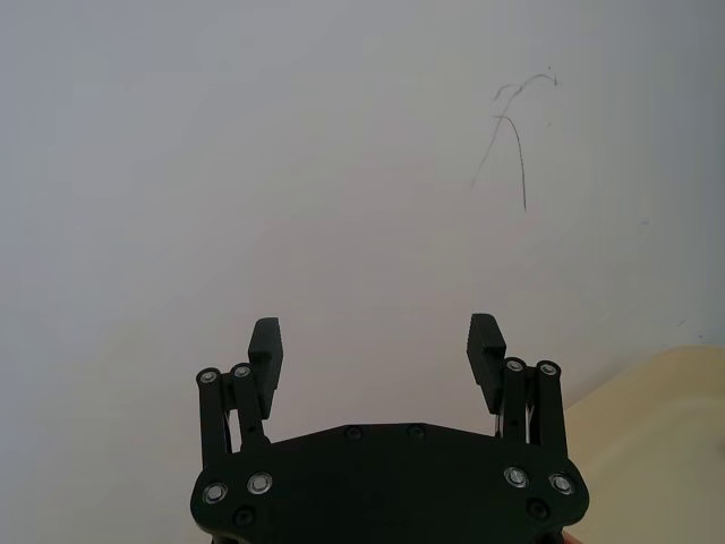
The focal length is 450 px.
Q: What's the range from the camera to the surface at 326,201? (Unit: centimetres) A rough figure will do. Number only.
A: 39
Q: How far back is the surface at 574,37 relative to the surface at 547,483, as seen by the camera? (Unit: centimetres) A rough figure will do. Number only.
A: 39
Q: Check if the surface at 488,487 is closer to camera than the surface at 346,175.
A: yes
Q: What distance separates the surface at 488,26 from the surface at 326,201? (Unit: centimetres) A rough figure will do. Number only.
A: 25
